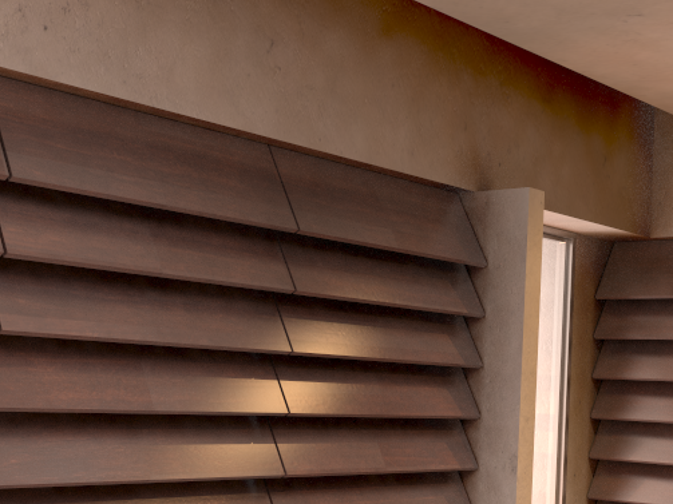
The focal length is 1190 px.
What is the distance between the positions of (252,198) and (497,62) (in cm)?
145

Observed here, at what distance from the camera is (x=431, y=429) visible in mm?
4270

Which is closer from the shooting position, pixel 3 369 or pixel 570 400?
pixel 3 369

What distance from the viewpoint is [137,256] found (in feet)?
10.9

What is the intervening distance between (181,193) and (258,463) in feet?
2.76

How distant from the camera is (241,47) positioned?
3696 mm

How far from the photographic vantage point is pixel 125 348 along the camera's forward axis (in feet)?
11.0

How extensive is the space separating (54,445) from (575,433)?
2950 mm

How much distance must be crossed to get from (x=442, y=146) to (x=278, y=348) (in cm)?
115

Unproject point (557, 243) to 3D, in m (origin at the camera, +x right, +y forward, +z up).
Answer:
(1.02, 5.41, 0.04)

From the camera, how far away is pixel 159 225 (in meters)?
3.45

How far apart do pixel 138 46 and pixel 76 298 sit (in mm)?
741

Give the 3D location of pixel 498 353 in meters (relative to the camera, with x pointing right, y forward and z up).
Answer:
(0.60, 4.35, -0.38)

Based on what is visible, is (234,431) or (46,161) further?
(234,431)

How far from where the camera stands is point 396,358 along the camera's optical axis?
4033 millimetres

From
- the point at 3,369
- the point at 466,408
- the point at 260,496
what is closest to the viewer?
the point at 3,369

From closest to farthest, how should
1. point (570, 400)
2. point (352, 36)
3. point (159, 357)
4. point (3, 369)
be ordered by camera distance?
1. point (3, 369)
2. point (159, 357)
3. point (352, 36)
4. point (570, 400)

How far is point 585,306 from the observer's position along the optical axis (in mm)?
5508

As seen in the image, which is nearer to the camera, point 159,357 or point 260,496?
point 159,357

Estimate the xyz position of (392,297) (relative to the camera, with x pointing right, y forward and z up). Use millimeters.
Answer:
(192, 4047, -155)

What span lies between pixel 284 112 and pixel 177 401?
3.29 ft

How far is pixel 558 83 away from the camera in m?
4.95

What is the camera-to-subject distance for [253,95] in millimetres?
3721
